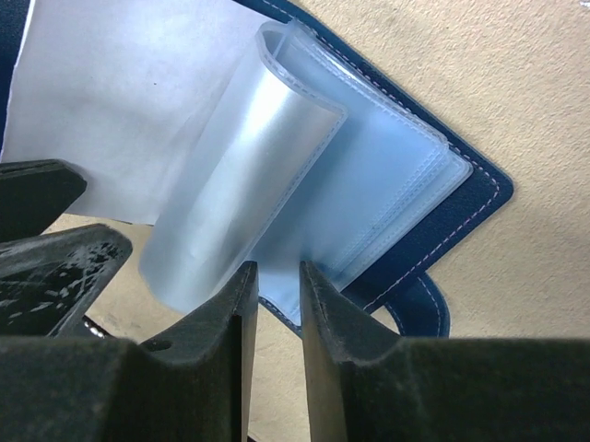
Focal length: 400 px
the spot at x=444, y=123 camera depth (millimetres):
118
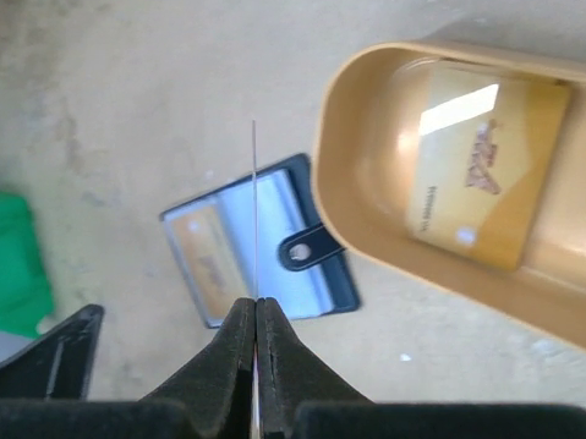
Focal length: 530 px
the spot at x=109, y=325 camera depth (millimetres):
558
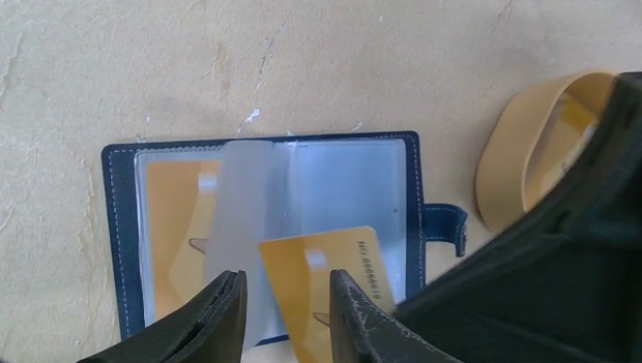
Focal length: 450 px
the spot at x=339, y=27 camera depth (millimetres):
232
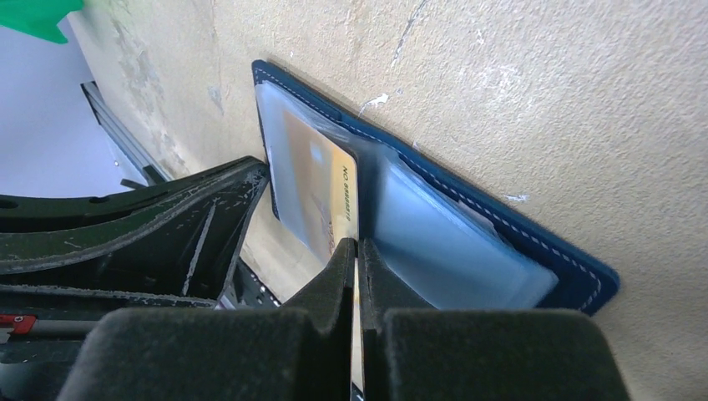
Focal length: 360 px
the spot at x=563, y=87 camera depth (millimetres):
82
